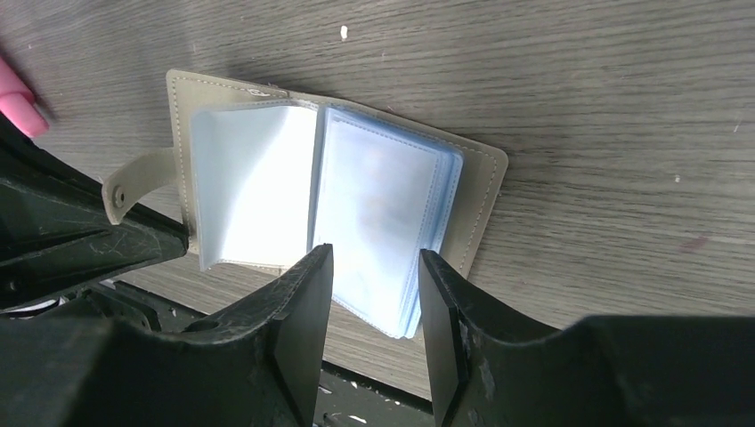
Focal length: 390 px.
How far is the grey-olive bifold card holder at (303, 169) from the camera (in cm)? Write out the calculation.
Physical size: about 15.4 cm
Opposite edges: (174, 146), (475, 253)
Size in pixels = sqrt((475 - 174)^2 + (253 - 146)^2) = 319 px
Depth = focal length * physical size / size in pixels = 390 * 15.4 / 319 = 18.8 cm
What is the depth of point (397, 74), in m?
0.156
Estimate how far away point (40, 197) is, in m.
0.167
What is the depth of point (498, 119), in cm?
14.2
